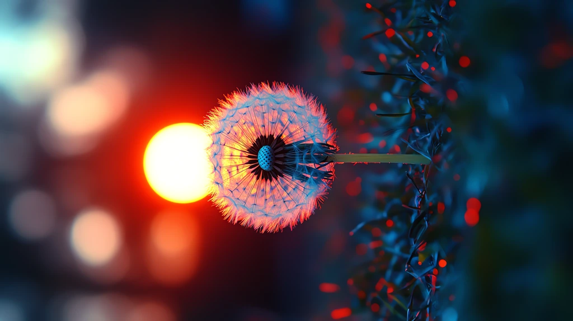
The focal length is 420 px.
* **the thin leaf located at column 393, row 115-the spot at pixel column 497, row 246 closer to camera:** the spot at pixel column 497, row 246
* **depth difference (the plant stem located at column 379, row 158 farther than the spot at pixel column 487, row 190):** 26 mm
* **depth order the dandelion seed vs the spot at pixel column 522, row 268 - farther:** the dandelion seed
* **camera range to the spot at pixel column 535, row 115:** 98 mm
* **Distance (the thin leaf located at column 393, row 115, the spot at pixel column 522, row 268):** 65 mm
